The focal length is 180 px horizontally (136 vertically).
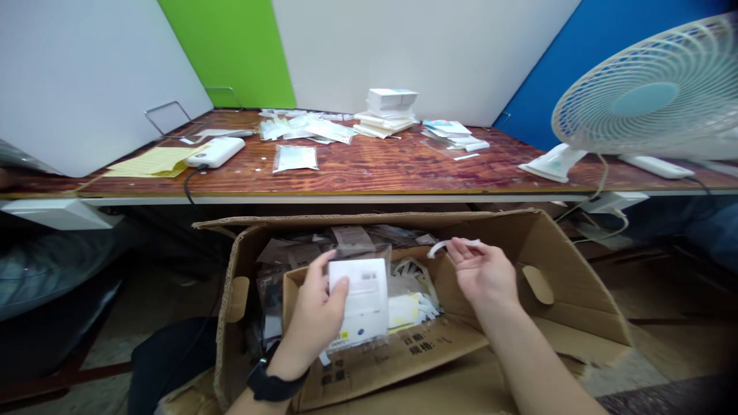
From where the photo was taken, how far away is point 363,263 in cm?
26.9

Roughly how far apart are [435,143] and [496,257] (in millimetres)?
516

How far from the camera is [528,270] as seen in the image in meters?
0.379

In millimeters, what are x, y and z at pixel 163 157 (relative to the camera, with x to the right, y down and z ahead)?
(-420, -140, 384)

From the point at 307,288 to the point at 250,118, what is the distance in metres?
0.772

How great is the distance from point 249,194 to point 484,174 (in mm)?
552

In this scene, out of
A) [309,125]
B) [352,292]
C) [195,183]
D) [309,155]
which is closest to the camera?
[352,292]

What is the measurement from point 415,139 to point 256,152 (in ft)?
1.591

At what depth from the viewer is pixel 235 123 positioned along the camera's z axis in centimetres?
60.8

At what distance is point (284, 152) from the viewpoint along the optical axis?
454 mm

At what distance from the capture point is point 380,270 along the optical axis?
0.273 metres

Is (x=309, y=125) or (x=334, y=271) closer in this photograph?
(x=334, y=271)

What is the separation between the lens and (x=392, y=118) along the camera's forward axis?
0.591 m

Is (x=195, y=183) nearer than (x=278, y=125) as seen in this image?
Yes

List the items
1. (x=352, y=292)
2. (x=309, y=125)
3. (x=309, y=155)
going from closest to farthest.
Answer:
(x=352, y=292)
(x=309, y=155)
(x=309, y=125)

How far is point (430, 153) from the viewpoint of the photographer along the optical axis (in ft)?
1.753

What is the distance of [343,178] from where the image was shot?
0.400 metres

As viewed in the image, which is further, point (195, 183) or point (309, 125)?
point (309, 125)

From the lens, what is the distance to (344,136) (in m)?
0.551

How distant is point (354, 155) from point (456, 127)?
0.398m

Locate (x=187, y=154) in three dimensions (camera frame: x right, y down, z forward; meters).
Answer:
(-0.369, -0.148, 0.384)

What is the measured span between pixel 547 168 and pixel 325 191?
0.562 m

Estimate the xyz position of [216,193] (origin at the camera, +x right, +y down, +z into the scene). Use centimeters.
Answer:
(-27.4, -3.4, 34.2)
